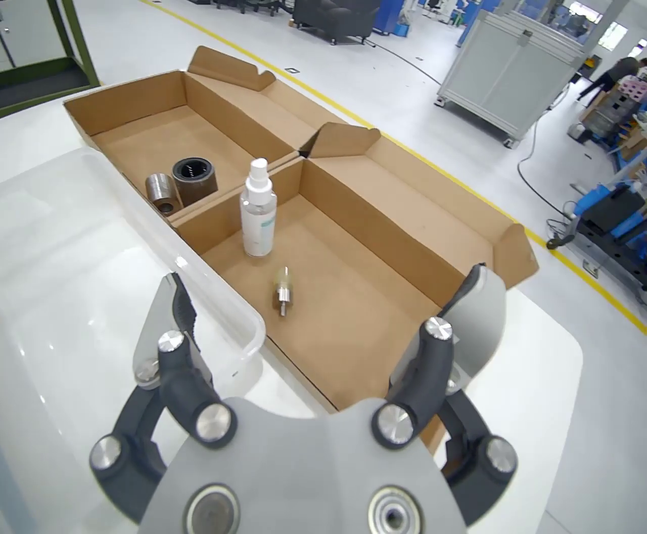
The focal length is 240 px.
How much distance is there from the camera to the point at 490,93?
181.1cm

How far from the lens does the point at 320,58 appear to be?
2209 mm

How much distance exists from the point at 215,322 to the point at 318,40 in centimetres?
333.9

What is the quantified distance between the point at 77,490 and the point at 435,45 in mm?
5001

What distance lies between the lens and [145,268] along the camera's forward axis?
296 mm

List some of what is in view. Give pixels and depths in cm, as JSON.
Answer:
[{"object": "bottle", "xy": [257, 212], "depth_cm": 25.7}, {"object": "box", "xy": [384, 203], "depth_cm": 35.0}]

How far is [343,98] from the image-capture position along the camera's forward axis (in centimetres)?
183.8

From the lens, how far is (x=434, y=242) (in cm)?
32.1

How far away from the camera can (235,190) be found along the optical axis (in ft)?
0.980

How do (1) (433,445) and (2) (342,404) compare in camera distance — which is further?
(2) (342,404)

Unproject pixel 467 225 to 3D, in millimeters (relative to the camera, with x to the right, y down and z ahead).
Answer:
(288, -62, 442)

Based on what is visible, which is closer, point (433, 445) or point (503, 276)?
point (433, 445)

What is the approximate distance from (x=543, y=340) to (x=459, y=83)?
239.2cm

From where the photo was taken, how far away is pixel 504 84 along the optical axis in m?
1.722

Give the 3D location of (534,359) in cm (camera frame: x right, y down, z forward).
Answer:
(31.6, 14.5, 32.2)

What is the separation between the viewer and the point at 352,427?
0.187ft

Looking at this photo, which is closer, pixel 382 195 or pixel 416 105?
pixel 382 195

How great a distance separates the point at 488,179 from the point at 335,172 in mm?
1800
